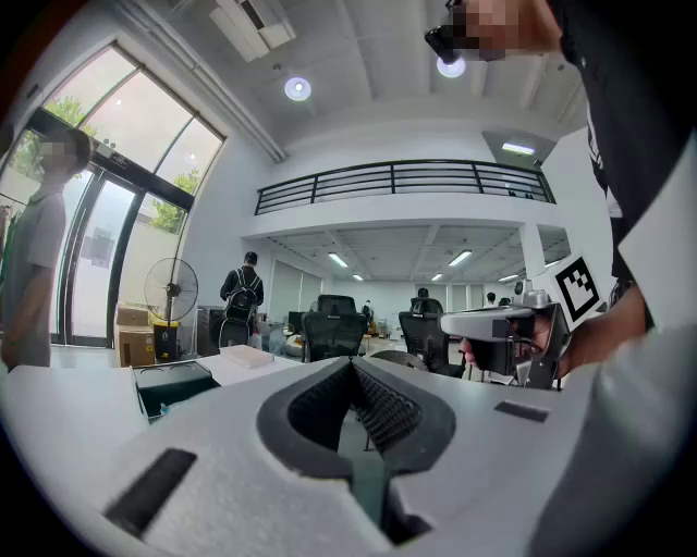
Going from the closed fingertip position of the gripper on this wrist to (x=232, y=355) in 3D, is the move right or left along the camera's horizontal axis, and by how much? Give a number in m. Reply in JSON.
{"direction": "left", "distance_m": 0.624}

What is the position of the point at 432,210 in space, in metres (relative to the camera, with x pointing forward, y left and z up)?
(2.294, -1.295, 1.033)

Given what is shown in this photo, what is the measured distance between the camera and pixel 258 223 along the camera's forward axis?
3.315m

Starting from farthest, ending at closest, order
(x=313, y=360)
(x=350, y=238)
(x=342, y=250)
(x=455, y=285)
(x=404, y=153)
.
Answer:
(x=455, y=285) > (x=342, y=250) > (x=350, y=238) > (x=404, y=153) > (x=313, y=360)

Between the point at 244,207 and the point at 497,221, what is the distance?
5130 mm

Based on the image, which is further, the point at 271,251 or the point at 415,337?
the point at 271,251

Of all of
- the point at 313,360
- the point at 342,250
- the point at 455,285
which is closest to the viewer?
the point at 313,360

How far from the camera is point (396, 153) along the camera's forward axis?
9.624 ft

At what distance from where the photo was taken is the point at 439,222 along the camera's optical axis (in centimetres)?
236.4

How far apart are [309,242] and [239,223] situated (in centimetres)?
185.8

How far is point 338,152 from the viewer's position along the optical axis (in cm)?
337.9

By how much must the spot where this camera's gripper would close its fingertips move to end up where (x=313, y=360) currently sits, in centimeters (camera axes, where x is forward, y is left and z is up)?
(120.7, 32.3, -67.7)

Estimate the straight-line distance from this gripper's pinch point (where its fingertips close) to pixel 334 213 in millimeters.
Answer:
2891

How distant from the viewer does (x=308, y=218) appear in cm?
291.0

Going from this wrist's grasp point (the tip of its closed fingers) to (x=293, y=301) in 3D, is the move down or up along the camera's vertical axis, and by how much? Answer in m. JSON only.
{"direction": "down", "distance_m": 0.845}

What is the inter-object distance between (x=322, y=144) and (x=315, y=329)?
14.945ft

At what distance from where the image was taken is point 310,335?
1.302 meters

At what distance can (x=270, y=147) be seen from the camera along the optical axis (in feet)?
11.702

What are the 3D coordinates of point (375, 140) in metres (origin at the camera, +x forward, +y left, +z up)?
(3.152, -0.596, 3.165)

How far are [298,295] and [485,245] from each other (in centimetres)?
606.7

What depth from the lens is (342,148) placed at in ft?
11.071

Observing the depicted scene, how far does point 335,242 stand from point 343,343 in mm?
2847

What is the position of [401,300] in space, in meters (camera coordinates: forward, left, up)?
(6.025, -1.961, -0.914)

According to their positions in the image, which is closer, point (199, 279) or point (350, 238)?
point (199, 279)

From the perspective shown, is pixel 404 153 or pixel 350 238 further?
pixel 350 238

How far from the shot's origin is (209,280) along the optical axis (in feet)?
8.741

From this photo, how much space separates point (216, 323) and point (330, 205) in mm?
2781
